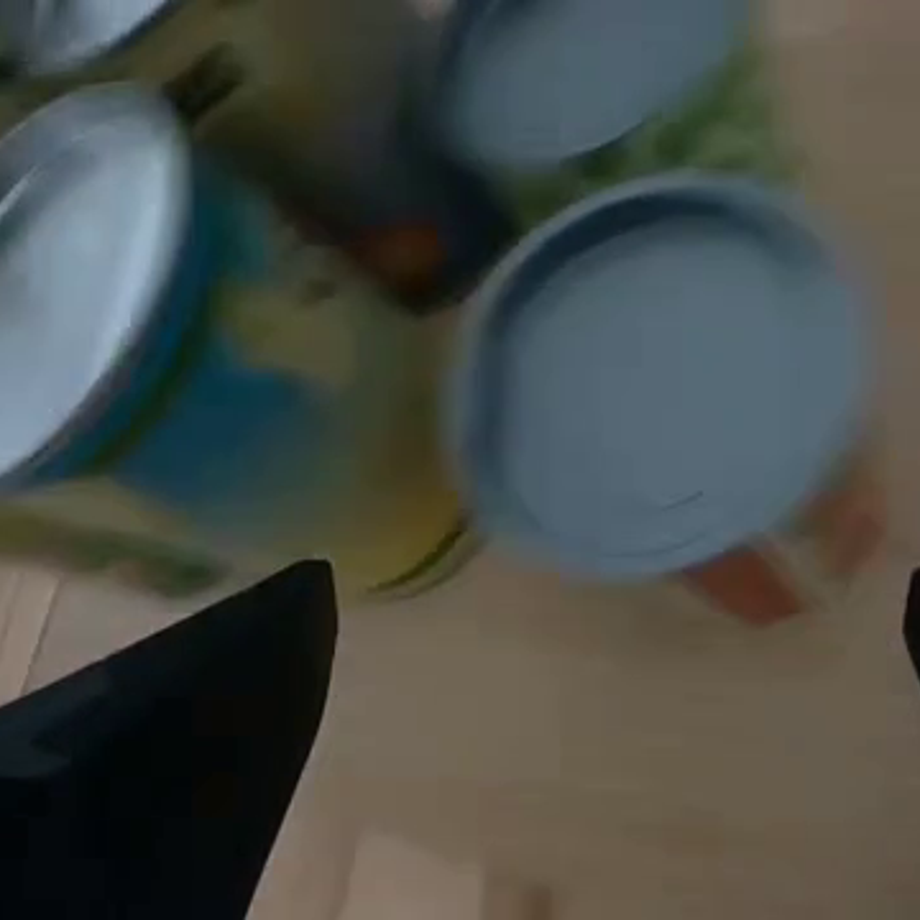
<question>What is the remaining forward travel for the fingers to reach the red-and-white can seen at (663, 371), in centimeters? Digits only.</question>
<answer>2.7</answer>
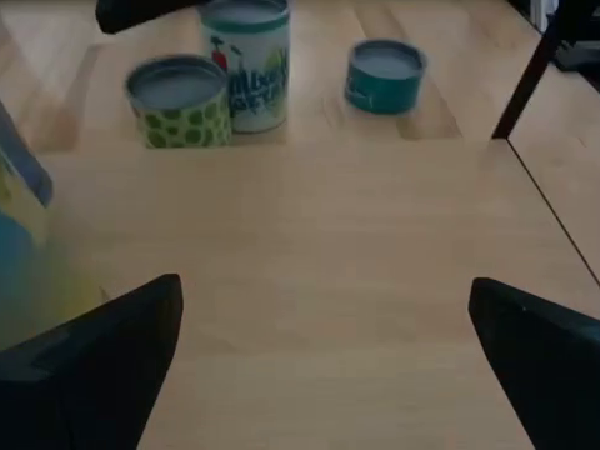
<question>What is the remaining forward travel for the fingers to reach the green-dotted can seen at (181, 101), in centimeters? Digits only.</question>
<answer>17.6</answer>
